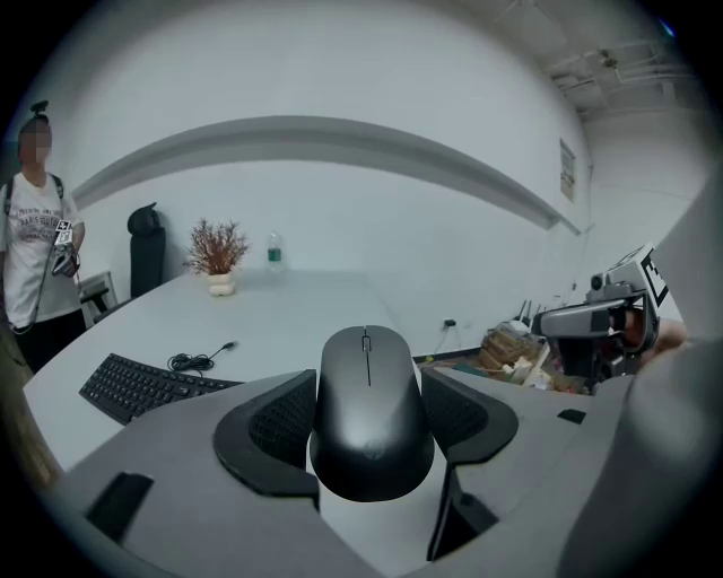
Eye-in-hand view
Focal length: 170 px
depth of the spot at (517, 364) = 1101 millimeters
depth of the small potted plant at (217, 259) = 461 millimeters
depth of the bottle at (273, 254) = 783 millimeters
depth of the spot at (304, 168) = 718 millimeters
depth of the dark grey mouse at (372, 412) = 73 millimeters
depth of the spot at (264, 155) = 652 millimeters
